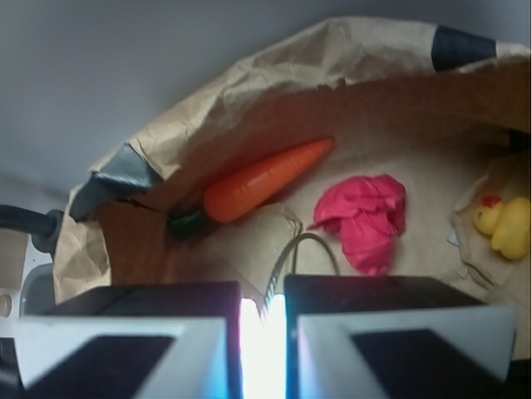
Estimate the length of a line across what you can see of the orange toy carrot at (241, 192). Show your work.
Actual span ≈ 12.8 cm
Edge pixels: (169, 229), (331, 147)
Apparent span = √((331 − 169)² + (229 − 147)²) = 182 px
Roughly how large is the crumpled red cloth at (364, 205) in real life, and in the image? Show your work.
Actual span ≈ 5.1 cm
Edge pixels: (345, 256), (376, 176)
Apparent span = √((376 − 345)² + (256 − 176)²) = 86 px
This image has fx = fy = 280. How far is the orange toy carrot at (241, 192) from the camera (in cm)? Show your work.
Distance from the camera = focal length × actual span ÷ apparent span = 280 × 12.8 ÷ 182 = 19.7 cm
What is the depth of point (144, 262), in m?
0.19
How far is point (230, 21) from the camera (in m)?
0.11
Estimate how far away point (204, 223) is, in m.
0.22
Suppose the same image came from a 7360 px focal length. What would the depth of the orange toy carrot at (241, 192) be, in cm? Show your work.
Distance from the camera = focal length × actual span ÷ apparent span = 7360 × 12.8 ÷ 182 = 517.6 cm
